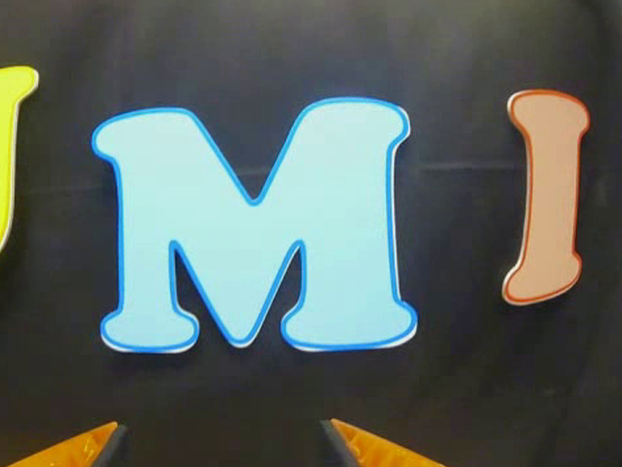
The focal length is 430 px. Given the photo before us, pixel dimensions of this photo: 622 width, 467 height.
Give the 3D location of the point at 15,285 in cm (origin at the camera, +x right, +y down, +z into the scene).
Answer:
(-34.9, 6.9, 40.7)

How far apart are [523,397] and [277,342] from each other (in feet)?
1.281

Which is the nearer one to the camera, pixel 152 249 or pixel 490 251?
pixel 152 249

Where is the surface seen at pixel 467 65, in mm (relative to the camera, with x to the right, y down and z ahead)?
(197, -225, 446)

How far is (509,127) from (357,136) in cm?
19.7

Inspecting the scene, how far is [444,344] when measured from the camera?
478 mm

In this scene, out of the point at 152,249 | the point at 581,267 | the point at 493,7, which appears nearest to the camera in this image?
the point at 152,249

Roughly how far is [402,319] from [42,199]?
16.90 inches

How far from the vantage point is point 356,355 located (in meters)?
0.455

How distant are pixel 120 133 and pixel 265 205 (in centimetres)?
17.9

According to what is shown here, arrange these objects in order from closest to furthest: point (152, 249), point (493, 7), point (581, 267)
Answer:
point (152, 249) → point (493, 7) → point (581, 267)

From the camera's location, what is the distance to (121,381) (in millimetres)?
431

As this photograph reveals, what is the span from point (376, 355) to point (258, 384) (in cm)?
13.9

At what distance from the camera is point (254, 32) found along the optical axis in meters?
0.421

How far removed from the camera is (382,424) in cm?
48.6

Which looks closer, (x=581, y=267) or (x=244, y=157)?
(x=244, y=157)

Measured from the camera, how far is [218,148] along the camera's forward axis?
16.35 inches

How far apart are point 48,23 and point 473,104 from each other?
0.534 metres

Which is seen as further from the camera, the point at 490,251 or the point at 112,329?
the point at 490,251

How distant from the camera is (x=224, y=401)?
44.5 centimetres

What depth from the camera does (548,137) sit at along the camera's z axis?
460mm

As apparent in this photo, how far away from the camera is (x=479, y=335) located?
1.598 ft

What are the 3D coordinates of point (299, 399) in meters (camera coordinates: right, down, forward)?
(-0.006, 0.217, 0.456)
